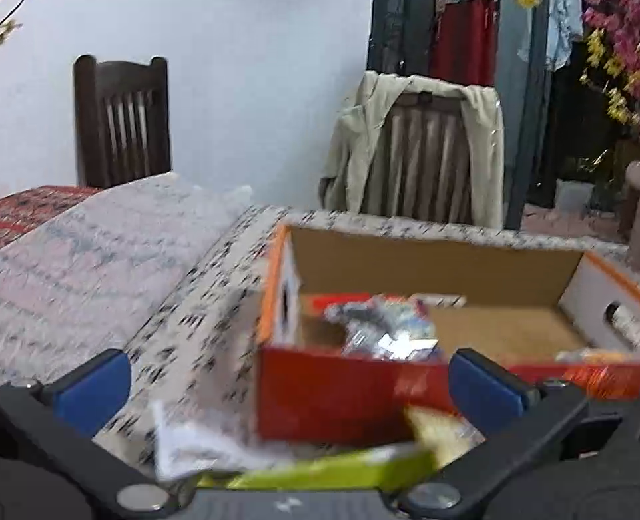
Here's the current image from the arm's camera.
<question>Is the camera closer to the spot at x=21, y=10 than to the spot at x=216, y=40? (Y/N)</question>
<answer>Y</answer>
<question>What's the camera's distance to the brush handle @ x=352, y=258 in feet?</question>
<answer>I'd need a view that shows the brush handle, and this one doesn't.</answer>
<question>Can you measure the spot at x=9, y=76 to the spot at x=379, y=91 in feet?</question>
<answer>Looks like 3.4ft.</answer>
